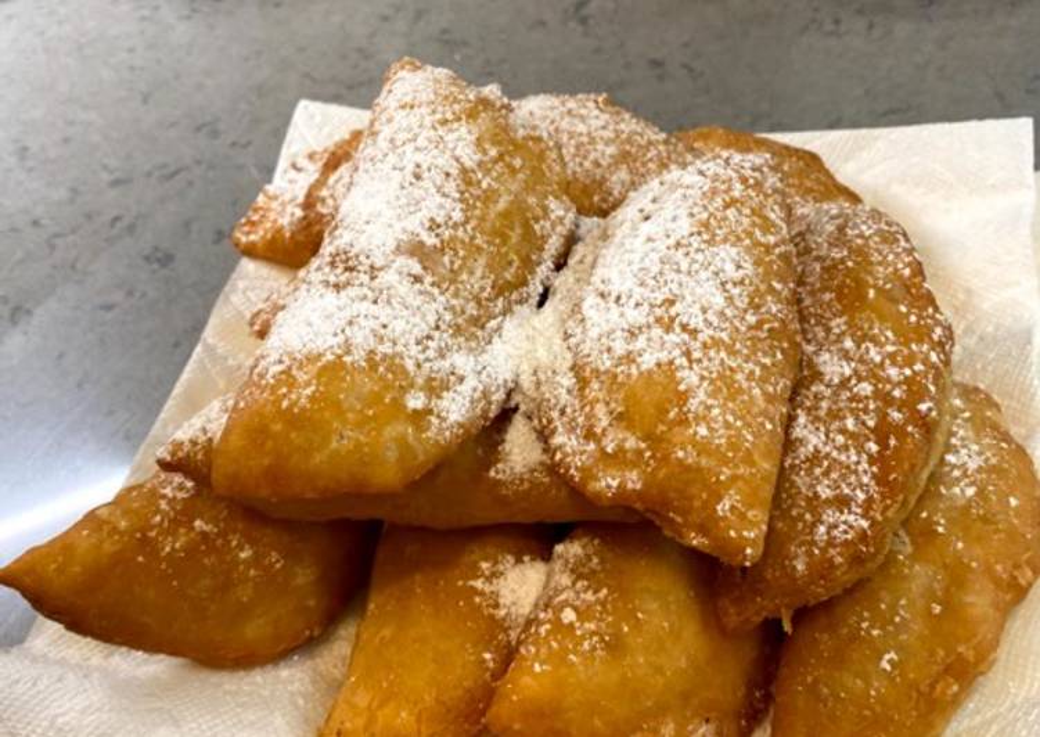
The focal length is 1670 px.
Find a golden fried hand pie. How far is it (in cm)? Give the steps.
Position in the image: (439, 492)
Edges: (157, 459), (634, 513)
Apparent size = sqrt((634 - 157)^2 + (513 - 459)^2) = 480 px
Real size: about 12.5 cm
Distance = focal length * real size / apparent size = 1670 * 12.5 / 480 = 43.5 cm
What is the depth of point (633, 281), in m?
0.426
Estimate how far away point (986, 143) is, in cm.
54.7
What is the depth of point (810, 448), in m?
0.415
